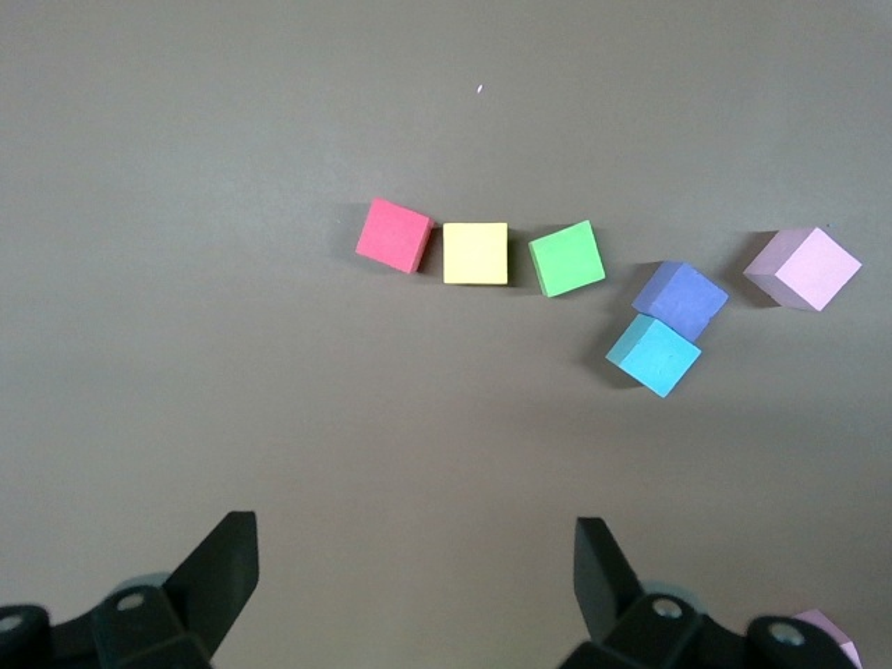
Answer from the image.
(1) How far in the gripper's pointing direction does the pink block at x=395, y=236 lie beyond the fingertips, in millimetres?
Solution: Around 390 mm
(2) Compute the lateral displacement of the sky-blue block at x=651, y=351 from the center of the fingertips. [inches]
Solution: 8.4 in right
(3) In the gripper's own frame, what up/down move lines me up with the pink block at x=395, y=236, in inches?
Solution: 5.2 in up
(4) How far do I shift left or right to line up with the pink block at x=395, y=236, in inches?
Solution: 1.8 in left
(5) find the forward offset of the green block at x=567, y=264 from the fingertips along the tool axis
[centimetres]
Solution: Around 38.3 cm
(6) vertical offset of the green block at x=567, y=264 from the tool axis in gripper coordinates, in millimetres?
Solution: 105 mm up
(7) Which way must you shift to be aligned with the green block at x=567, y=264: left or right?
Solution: Right
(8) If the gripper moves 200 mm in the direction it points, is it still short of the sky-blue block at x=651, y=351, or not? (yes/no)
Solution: Yes
